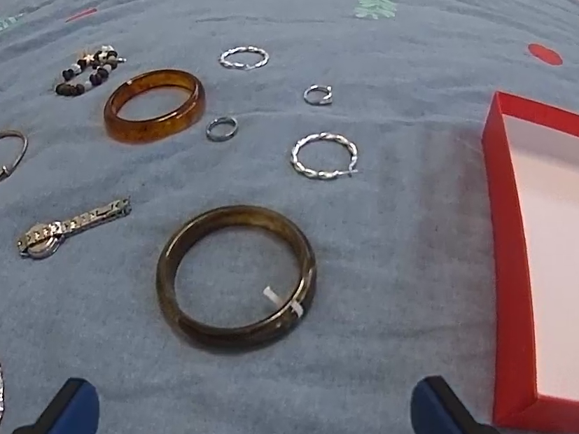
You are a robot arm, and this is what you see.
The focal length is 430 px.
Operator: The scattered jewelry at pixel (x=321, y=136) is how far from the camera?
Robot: Close to 0.26 meters.
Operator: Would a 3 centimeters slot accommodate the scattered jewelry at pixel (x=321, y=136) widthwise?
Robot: no
